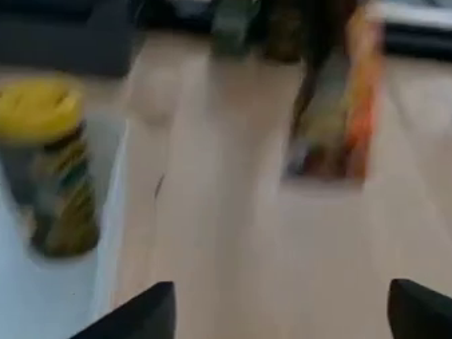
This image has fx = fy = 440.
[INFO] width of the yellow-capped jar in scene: 0.045 m.
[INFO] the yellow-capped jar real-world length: 0.109 m.
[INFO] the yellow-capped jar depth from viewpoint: 0.224 m.
